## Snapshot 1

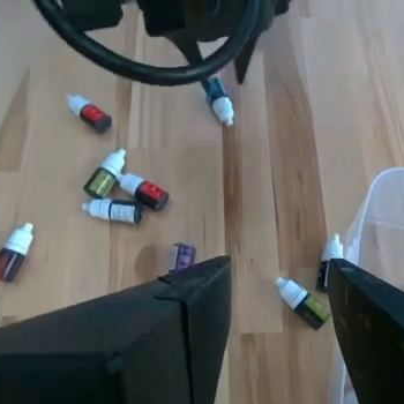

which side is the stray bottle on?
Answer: right
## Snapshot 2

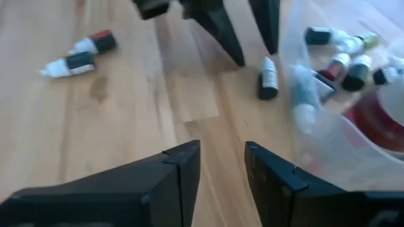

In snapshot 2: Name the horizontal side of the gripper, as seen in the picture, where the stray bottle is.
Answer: left
